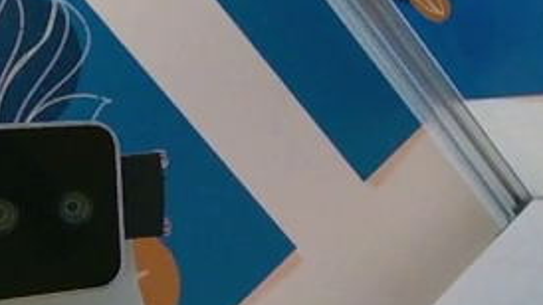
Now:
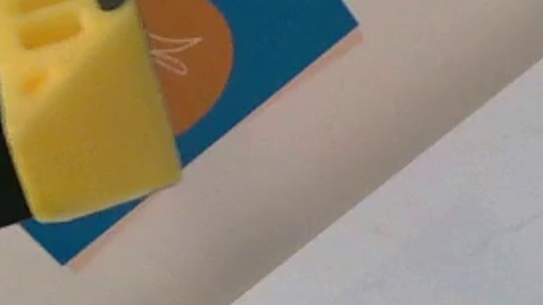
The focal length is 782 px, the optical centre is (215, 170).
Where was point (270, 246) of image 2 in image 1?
out of view
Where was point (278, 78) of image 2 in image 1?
out of view
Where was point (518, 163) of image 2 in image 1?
out of view
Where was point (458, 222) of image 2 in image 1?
out of view
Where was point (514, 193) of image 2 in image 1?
out of view
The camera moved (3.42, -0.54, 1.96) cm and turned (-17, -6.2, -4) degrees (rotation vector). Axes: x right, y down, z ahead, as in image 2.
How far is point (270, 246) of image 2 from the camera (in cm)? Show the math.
Match in image 1: out of view, so can't triangulate
Depth: about 89.1 cm
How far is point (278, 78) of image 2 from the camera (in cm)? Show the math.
Match in image 1: out of view, so can't triangulate
Depth: about 82.6 cm
